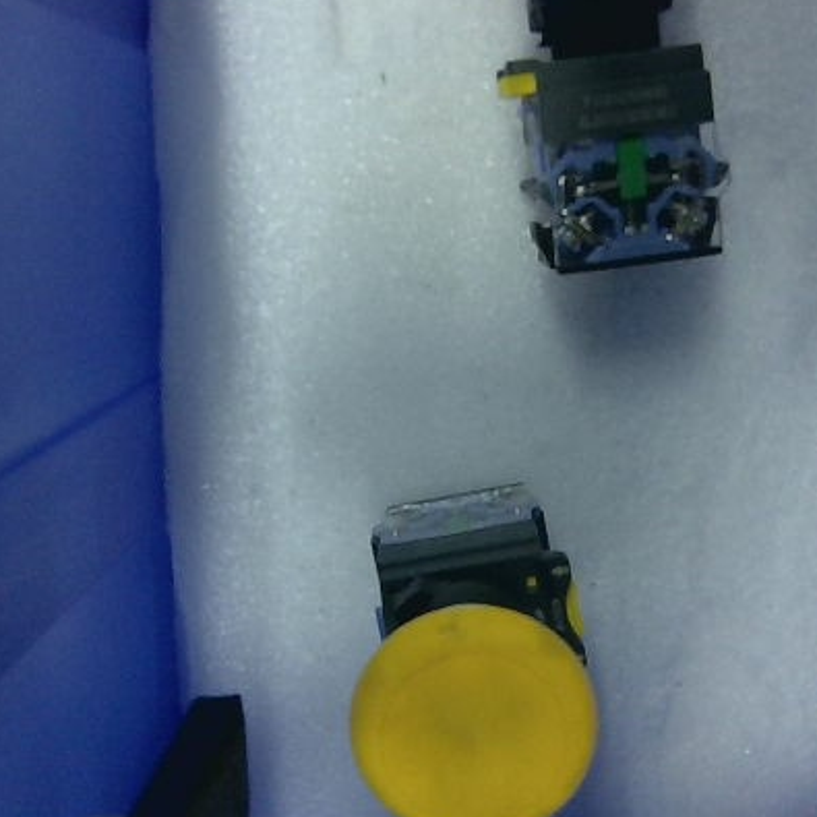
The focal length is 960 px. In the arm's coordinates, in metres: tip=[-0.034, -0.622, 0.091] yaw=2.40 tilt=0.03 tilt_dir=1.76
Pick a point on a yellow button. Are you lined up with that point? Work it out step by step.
Yellow button: pixel (472, 735)
Where the gripper would land: (531, 717)
Offset right in the image ≈ -0.010 m
Offset up in the image ≈ 0.005 m
Image right, in the arm's axes = (cos(yaw), sin(yaw)) = (cos(2.40), sin(2.40)) = (-0.737, 0.675)
Image up, in the arm's axes = (-sin(yaw), cos(yaw)) = (-0.675, -0.737)
Move = offset right × image right + offset up × image up = -0.010 × (-0.737, 0.675) + 0.005 × (-0.675, -0.737) = (0.004, -0.010) m
New position = tip + move = (-0.034, -0.622) + (0.004, -0.010) = (-0.030, -0.632) m
Distance to move = √(0.004² + (-0.010)²) = 0.011 m
Lined up (within 0.02 m)? 0.011 < 0.02, so yes
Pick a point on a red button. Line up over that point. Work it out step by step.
Red button: pixel (617, 143)
Where the gripper would land: (531, 717)
Offset right in the image ≈ 0.020 m
Offset up in the image ≈ 0.097 m
Image right, in the arm's axes = (cos(yaw), sin(yaw)) = (cos(2.40), sin(2.40)) = (-0.737, 0.675)
Image up, in the arm's axes = (-sin(yaw), cos(yaw)) = (-0.675, -0.737)
Move = offset right × image right + offset up × image up = 0.020 × (-0.737, 0.675) + 0.097 × (-0.675, -0.737) = (-0.080, -0.058) m
New position = tip + move = (-0.034, -0.622) + (-0.080, -0.058) = (-0.114, -0.680) m
Distance to move = √((-0.080)² + (-0.058)²) = 0.099 m
Lined up before moving (within 0.02 m)? 0.099 ≥ 0.02, so no
